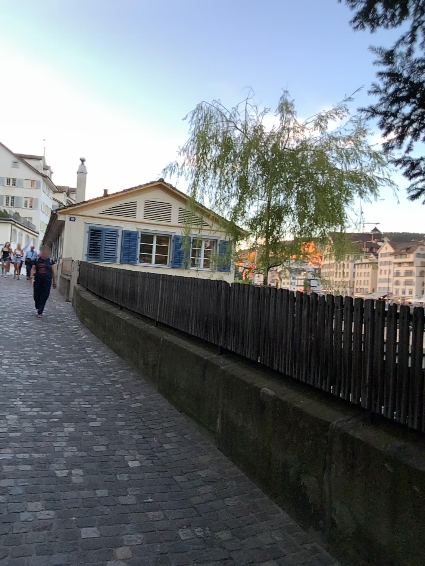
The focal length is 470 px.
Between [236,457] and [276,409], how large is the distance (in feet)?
2.18

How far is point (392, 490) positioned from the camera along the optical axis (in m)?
2.15

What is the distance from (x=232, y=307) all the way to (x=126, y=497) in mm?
1692

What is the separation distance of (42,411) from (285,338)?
2.33m

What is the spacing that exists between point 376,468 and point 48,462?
2.18 metres

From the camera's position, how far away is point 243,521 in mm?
2756

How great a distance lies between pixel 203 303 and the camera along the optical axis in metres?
4.47

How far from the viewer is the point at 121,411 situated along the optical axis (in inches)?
175

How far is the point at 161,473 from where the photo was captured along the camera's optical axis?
3.29 meters

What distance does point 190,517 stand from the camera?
2.76 m

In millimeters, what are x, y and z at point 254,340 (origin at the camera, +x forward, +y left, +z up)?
(3639, -332, -492)

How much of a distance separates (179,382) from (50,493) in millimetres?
1969

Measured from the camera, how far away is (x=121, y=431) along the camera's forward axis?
13.0ft

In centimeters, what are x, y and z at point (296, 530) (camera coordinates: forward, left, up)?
(269, -49, -145)

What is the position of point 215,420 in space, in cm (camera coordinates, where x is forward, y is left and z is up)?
(391, -3, -119)

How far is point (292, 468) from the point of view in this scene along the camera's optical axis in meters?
2.87

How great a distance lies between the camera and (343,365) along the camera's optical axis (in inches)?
106

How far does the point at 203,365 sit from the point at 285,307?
124 cm
